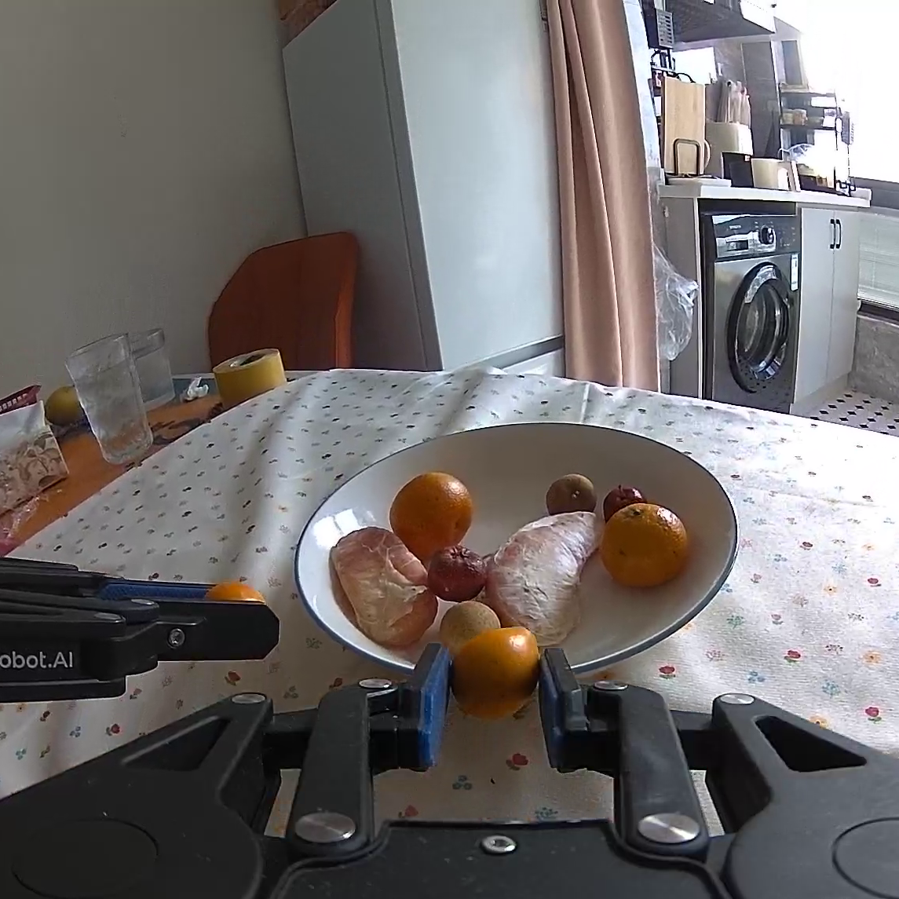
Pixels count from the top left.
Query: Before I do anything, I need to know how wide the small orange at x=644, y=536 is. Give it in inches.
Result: 1.6 in
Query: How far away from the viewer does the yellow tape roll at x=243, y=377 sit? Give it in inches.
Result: 22.8 in
